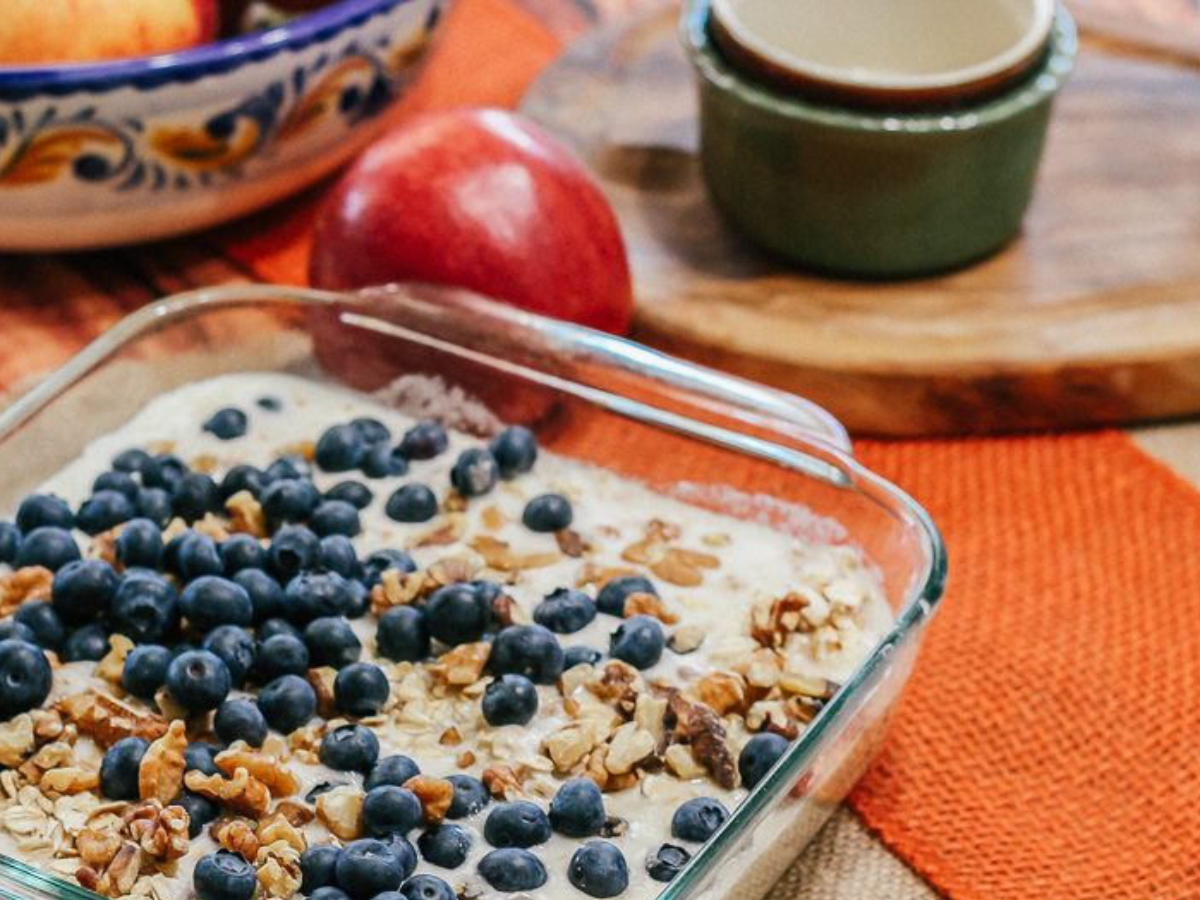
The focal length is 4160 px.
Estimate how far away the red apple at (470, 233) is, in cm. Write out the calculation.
Endpoints: (314, 227), (633, 278)
Actual size ≈ 7.7 cm
Apparent size = √((633 - 314)² + (278 - 227)²) = 323 px
Distance from the camera = focal length · actual size / apparent size = 4160 · 7.7 / 323 = 99.2 cm
